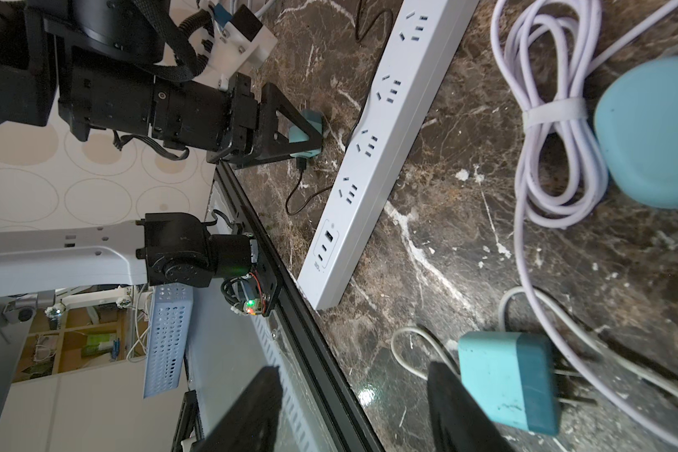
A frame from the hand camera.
**Question:** Give the position of the teal charger adapter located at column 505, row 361 in the camera frame (x right, y down, z forward), in inches.
**Answer:** [3.2, 2.7, 5.8]

